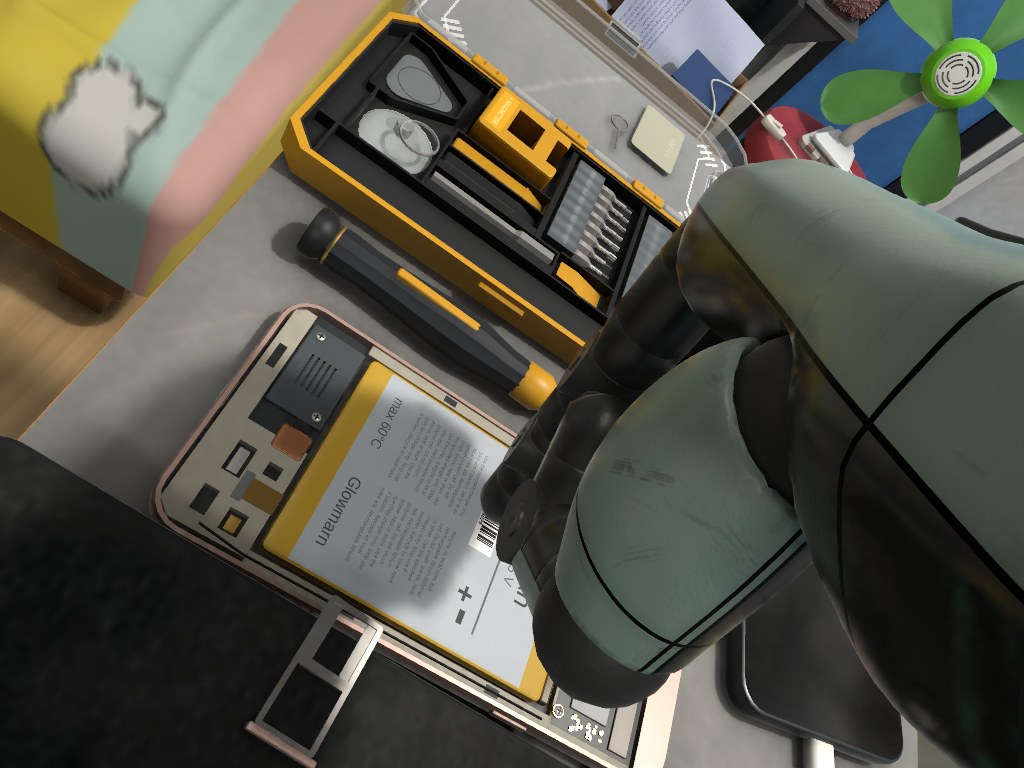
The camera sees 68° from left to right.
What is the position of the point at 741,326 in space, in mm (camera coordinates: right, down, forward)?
(31, -8, 104)

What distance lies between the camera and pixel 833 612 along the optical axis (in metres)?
0.269

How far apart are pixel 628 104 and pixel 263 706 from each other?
0.305 metres

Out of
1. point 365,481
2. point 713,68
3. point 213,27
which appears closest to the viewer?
point 365,481

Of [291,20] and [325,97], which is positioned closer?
[325,97]

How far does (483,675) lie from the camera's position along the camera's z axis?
0.197 metres

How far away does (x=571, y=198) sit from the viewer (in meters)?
0.286

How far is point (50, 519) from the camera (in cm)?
14.7

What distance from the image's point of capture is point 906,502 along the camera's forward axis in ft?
0.203

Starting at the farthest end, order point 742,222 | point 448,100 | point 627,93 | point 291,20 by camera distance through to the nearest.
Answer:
point 291,20, point 627,93, point 448,100, point 742,222

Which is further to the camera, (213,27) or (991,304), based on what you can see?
(213,27)

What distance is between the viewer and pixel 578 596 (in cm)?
10.5

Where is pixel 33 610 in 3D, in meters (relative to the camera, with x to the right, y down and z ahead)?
(-0.088, 0.042, 0.140)

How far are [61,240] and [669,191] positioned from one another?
1.936ft

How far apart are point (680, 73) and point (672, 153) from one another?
2.697 ft

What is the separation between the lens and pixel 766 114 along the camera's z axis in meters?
1.176

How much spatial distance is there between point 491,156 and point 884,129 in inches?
59.74

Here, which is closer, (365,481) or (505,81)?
(365,481)

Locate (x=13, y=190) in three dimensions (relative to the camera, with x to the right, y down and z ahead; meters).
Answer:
(-0.430, -0.167, 0.654)

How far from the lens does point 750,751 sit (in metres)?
0.236

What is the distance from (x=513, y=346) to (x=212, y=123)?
0.511m

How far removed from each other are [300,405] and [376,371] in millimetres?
25

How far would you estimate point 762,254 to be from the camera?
0.332 ft
